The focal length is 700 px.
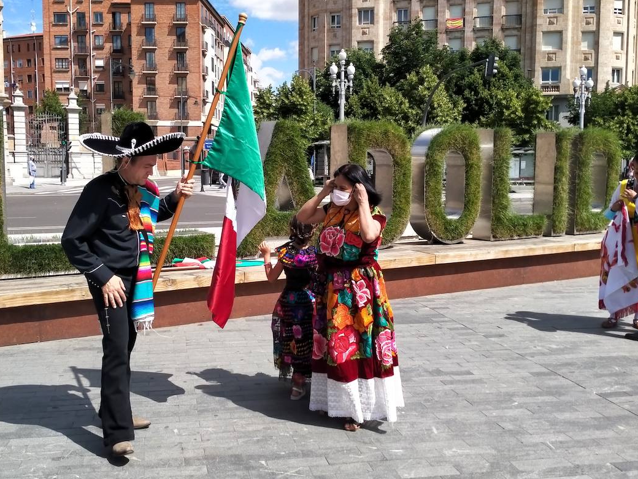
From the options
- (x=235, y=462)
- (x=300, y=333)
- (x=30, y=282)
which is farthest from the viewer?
(x=30, y=282)

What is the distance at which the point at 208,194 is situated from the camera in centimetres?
3400

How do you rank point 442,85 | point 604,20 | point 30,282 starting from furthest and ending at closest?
point 604,20 > point 442,85 > point 30,282

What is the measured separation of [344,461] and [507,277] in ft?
21.3

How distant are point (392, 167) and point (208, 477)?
6.02 meters

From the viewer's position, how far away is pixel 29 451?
4117 mm

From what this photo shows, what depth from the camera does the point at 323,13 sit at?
6116 centimetres

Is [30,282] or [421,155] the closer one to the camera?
[30,282]

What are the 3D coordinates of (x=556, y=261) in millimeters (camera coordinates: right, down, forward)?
(3524, 326, 10618)

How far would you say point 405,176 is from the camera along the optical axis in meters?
9.29

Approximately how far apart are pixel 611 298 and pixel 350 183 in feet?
14.4

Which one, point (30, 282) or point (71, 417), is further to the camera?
point (30, 282)

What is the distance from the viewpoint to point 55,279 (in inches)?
279

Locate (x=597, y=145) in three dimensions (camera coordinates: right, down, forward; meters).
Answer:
(4.42, -1.49, 11.32)

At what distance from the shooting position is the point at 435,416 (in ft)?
16.0

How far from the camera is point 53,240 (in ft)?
24.9

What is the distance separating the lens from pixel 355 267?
4.57m

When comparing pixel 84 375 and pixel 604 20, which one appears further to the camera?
pixel 604 20

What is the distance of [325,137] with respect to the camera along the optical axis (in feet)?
138

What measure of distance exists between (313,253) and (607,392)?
8.20 ft

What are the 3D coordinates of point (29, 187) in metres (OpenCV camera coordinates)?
(-13.07, -2.33, 31.08)

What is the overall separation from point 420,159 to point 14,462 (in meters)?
6.82

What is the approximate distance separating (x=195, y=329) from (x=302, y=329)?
2511 millimetres
